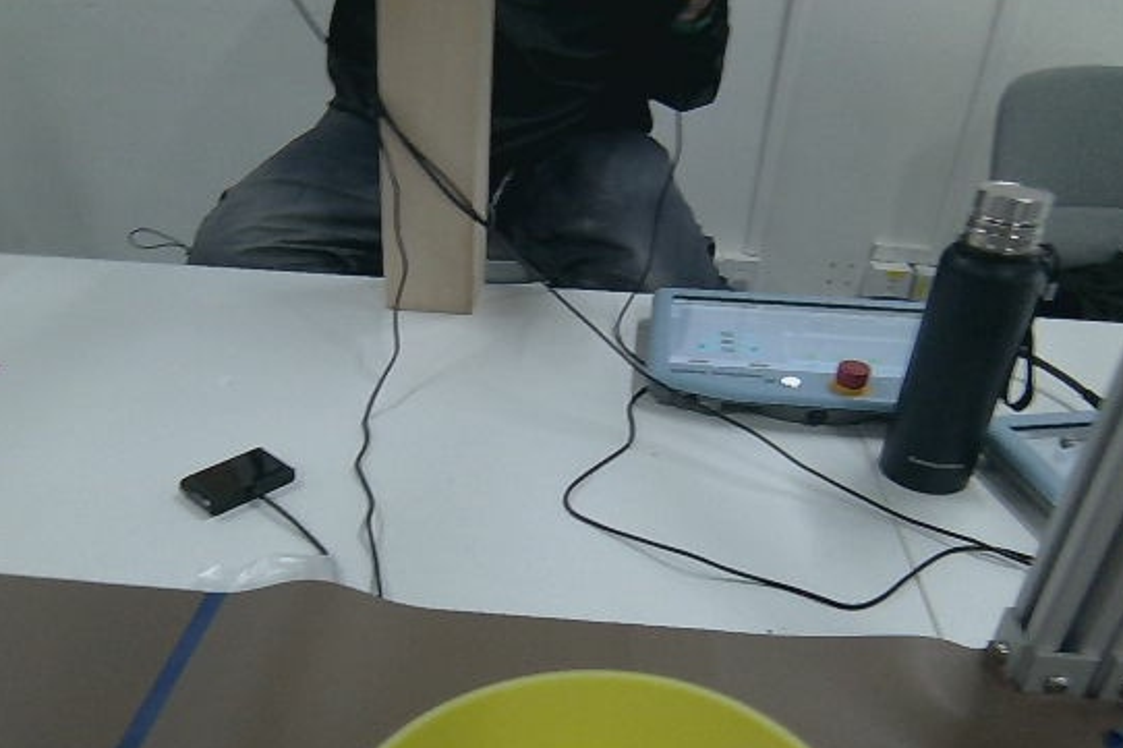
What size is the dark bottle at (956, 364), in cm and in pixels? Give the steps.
Real size ≈ 22.9 cm
Edges: (909, 485), (1027, 186)
Apparent size = √((1027 - 909)² + (485 - 186)²) = 321 px
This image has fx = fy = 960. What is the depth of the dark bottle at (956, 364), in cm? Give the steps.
Depth = focal length × real size / apparent size = 960 × 22.9 / 321 = 68.5 cm
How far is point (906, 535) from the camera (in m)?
0.707
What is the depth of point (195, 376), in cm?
89.4
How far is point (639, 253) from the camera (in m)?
1.135
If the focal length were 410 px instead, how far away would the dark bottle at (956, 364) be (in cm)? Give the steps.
Depth = focal length × real size / apparent size = 410 × 22.9 / 321 = 29.2 cm
